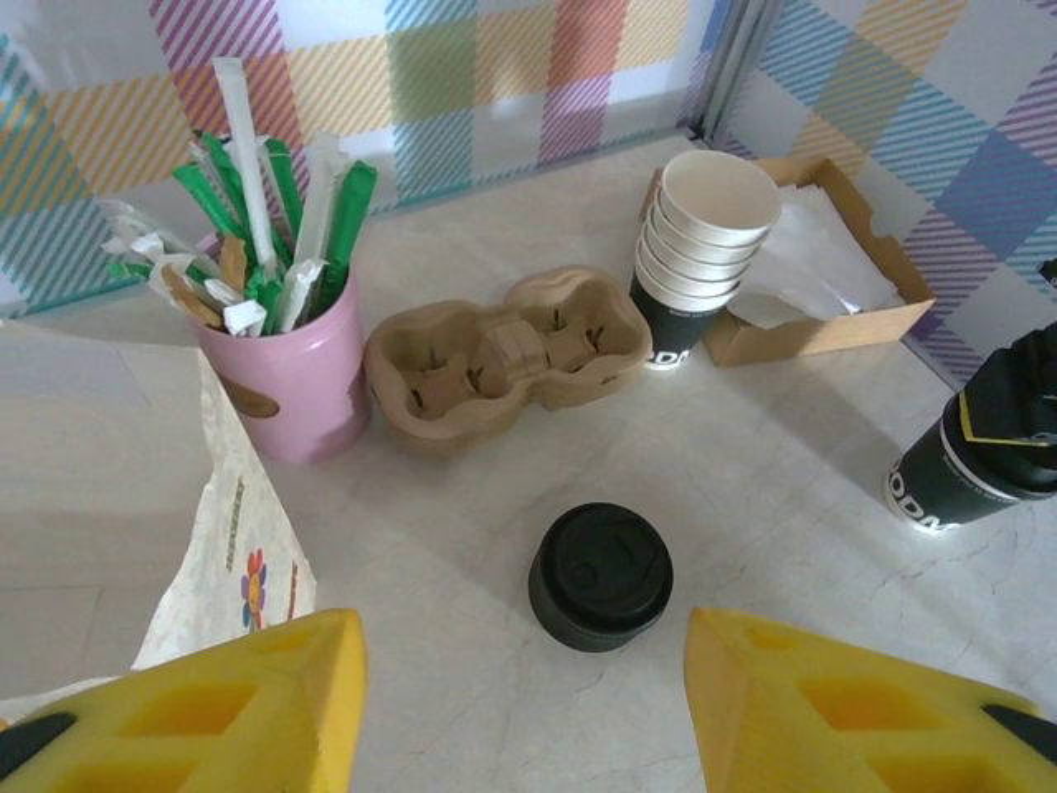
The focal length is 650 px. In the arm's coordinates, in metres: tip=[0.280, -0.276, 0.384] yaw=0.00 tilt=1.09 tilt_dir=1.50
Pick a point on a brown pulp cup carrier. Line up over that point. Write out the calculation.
Brown pulp cup carrier: pixel (456, 367)
Going straight down, the gripper lands: below the picture
Gap right in the picture ≈ -0.007 m
Gap up in the picture ≈ 0.299 m
Picture right, in the arm's axes = (cos(yaw), sin(yaw)) = (cos(0.00), sin(0.00)) = (1.000, 0.000)
Picture up, in the arm's axes = (-sin(yaw), cos(yaw)) = (0.000, 1.000)
Move = gap right · picture right + gap up · picture up = -0.007 · (1.000, 0.000) + 0.299 · (0.000, 1.000) = (-0.007, 0.299) m
Target = tip + move = (0.280, -0.276) + (-0.007, 0.299) = (0.273, 0.023) m
Length of the move = √((-0.007)² + 0.299²) = 0.299 m
Lined up already (within 0.02 m)? 0.299 ≥ 0.02, so no
